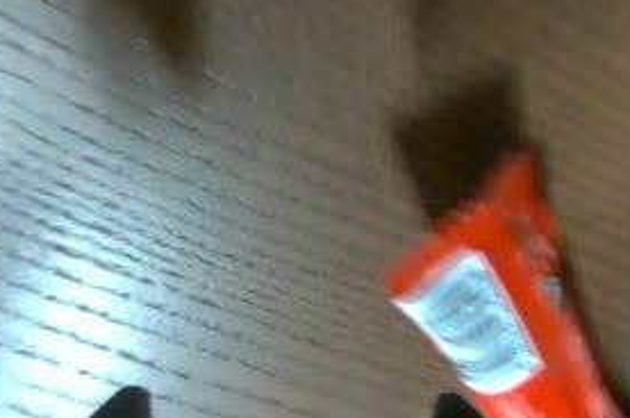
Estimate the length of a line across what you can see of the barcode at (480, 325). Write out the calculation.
True size: about 1.5 cm
Edges: (444, 353), (511, 302)
Size in pixels = sqrt((511 - 444)^2 + (353 - 302)^2) = 84 px
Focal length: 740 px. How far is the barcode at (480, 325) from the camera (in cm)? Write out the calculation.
Distance from the camera = focal length * true size / size in pixels = 740 * 1.5 / 84 = 13.2 cm
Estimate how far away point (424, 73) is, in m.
0.135
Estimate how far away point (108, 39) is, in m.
0.123
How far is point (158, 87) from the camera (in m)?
0.128
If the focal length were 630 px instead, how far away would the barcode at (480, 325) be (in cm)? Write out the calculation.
Distance from the camera = focal length * true size / size in pixels = 630 * 1.5 / 84 = 11.2 cm
